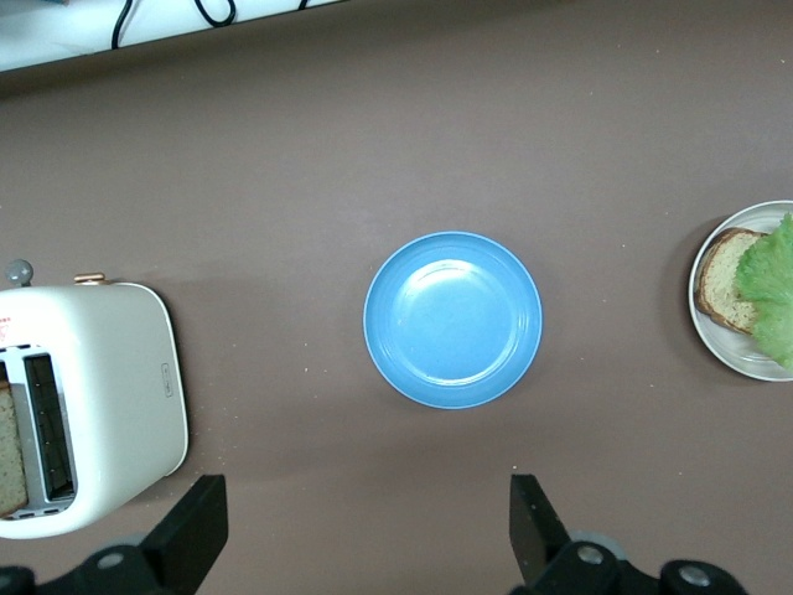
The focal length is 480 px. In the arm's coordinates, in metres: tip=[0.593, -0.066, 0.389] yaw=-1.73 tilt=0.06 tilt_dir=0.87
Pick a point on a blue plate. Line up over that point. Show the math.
Blue plate: pixel (452, 310)
Where the gripper would land: (410, 337)
Error right in the image ~ 0.049 m
Error up in the image ~ 0.031 m
Image right, in the arm's axes = (cos(yaw), sin(yaw)) = (cos(-1.73), sin(-1.73)) = (-0.159, -0.987)
Image up, in the arm's axes = (-sin(yaw), cos(yaw)) = (0.987, -0.159)
Move = error right * image right + error up * image up = 0.049 * (-0.159, -0.987) + 0.031 * (0.987, -0.159) = (0.023, -0.053) m
Goal = tip + move = (0.593, -0.066) + (0.023, -0.053) = (0.616, -0.119) m
Distance to move = sqrt(0.023**2 + (-0.053)**2) = 0.058 m
Lined up to begin with (within 0.02 m)? 0.058 >= 0.02, so no
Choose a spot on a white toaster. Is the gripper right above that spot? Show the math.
White toaster: pixel (89, 360)
Where the gripper would land: (410, 337)
Error right in the image ~ -0.279 m
Error up in the image ~ 0.004 m
Image right, in the arm's axes = (cos(yaw), sin(yaw)) = (cos(-1.73), sin(-1.73)) = (-0.159, -0.987)
Image up, in the arm's axes = (-sin(yaw), cos(yaw)) = (0.987, -0.159)
Move = error right * image right + error up * image up = -0.279 * (-0.159, -0.987) + 0.004 * (0.987, -0.159) = (0.048, 0.275) m
Goal = tip + move = (0.593, -0.066) + (0.048, 0.275) = (0.641, 0.209) m
Distance to move = sqrt(0.048**2 + 0.275**2) = 0.279 m
Lined up (within 0.02 m)? 0.279 >= 0.02, so no
